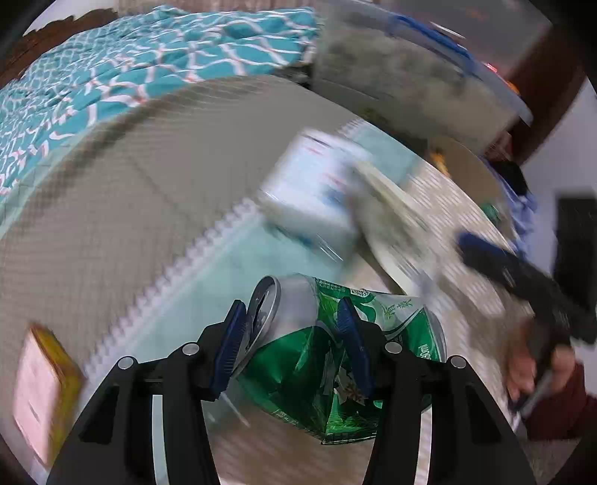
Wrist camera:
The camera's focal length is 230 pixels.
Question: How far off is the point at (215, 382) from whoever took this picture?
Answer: ~6.3 cm

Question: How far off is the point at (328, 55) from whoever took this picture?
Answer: ~33.1 cm

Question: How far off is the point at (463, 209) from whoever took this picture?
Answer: ~21.3 cm

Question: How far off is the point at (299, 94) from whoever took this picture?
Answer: ~26.9 cm

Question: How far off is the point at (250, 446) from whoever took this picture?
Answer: ~9.6 cm

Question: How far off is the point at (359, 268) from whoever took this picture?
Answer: ~16.0 cm

